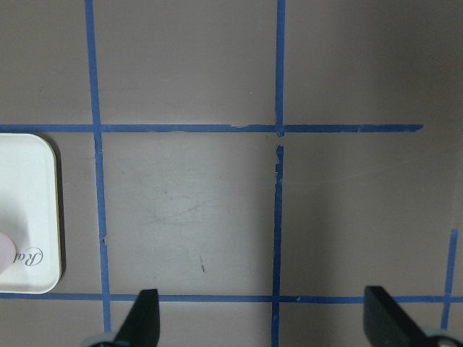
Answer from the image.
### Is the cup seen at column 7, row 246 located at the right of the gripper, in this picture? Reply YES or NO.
NO

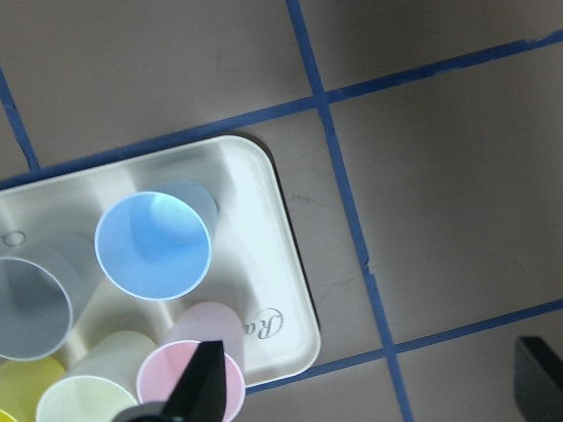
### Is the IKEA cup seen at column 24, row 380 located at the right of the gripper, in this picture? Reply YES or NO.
NO

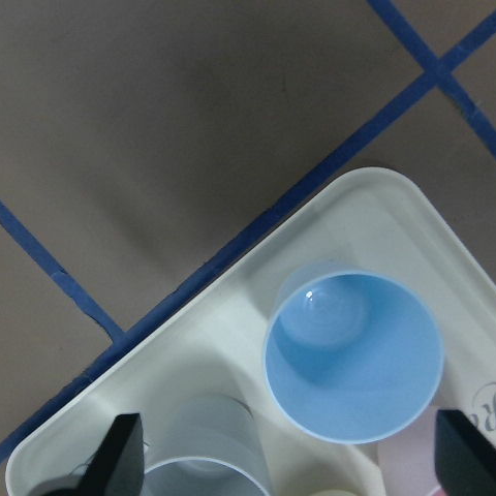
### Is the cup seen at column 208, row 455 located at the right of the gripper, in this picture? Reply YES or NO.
NO

